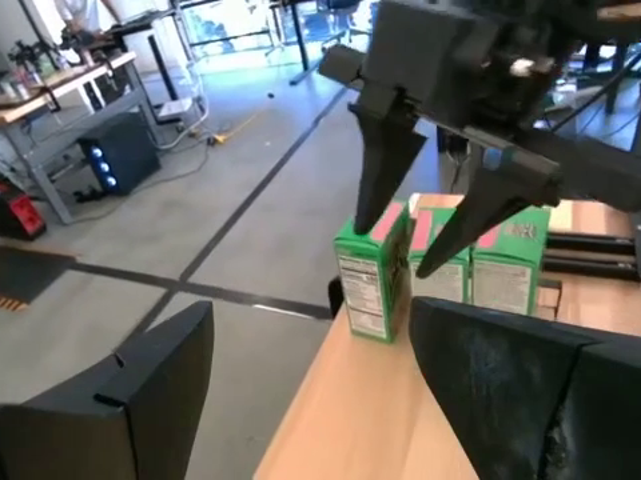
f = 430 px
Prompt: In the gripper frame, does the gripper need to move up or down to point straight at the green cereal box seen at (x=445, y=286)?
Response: Down

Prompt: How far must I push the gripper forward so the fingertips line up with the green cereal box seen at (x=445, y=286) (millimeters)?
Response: About 208 mm

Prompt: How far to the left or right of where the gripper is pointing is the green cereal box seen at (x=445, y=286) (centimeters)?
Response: Right 13 cm

